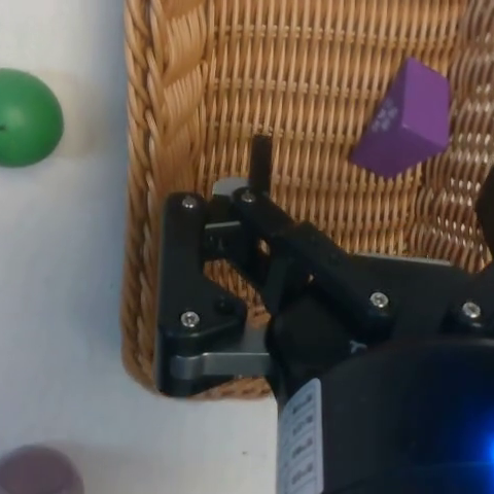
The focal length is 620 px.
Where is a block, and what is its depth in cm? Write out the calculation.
Location: (403, 118)
Endpoints: (383, 176), (441, 75)
Size in the image = sqrt((441 - 383)^2 + (176 - 75)^2) = 116 px
Physical size ≈ 6.0 cm
Depth = focal length * physical size / size in the image = 620 * 6.0 / 116 = 32.1 cm
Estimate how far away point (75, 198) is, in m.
0.331
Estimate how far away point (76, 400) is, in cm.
39.2
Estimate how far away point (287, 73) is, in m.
0.315
